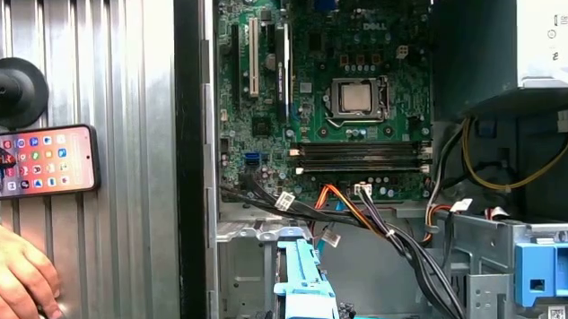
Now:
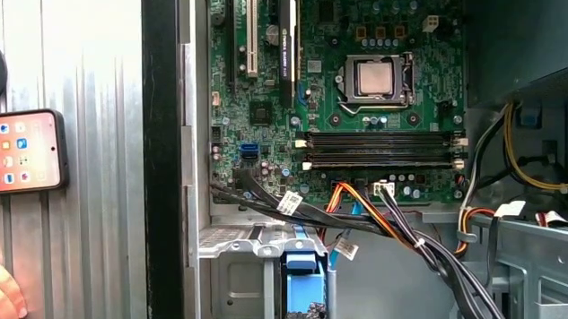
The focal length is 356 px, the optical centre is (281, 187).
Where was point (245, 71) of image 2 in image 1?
[248, 92]
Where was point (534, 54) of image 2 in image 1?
[477, 82]
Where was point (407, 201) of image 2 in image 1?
[384, 199]
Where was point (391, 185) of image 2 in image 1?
[369, 186]
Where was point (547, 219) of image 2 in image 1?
[492, 214]
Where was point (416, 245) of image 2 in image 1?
[387, 234]
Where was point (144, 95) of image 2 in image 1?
[176, 122]
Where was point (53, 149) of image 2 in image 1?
[88, 157]
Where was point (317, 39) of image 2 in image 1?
[308, 65]
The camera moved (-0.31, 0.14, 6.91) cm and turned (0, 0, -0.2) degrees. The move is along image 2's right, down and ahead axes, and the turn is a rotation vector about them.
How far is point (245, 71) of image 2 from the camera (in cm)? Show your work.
In image 1: (248, 92)
Lens distortion: small
Corrected for the turn = (248, 92) rotated by (0, 0, 0.2) degrees = (248, 92)
Parallax in y = 92 - 71 = 21 px
Pixels from centre = 92 - 187 = -95 px
Depth = (focal length * move down - pixels from centre * move ahead) / parallax = (356 * 0.14 - (-95) * 6.91) / 21 = (49.84 - (-656.45)) / 21 = 706.29 / 21 = 33.6 cm
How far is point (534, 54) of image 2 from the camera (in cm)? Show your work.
In image 1: (477, 82)
Lens distortion: small
Corrected for the turn = (477, 82) rotated by (0, 0, 0.2) degrees = (477, 83)
Parallax in x = 477 - 534 = -57 px
Pixels from centre = 477 - 281 = 196 px
Depth = (focal length * move right - pixels from centre * move ahead) / parallax = (356 * (-0.31) - 196 * 6.91) / (-57) = (-110.36 - 1354.36) / (-57) = -1464.72 / (-57) = 25.7 cm
